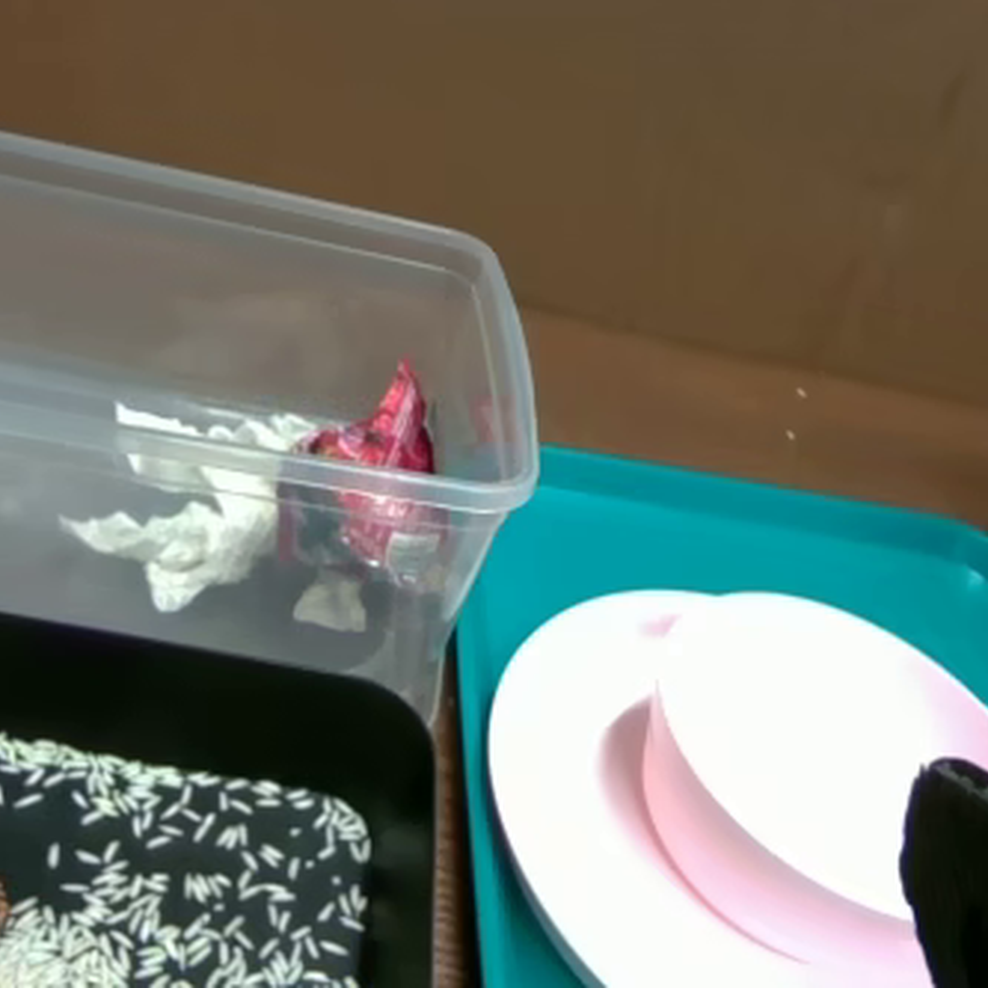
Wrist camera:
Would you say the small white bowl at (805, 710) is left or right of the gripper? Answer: My answer: right.
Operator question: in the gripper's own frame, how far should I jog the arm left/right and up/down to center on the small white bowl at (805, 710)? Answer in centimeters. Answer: Move 11.2 cm right and 13.2 cm down.
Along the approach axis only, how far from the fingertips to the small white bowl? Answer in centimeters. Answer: Approximately 16.6 cm.
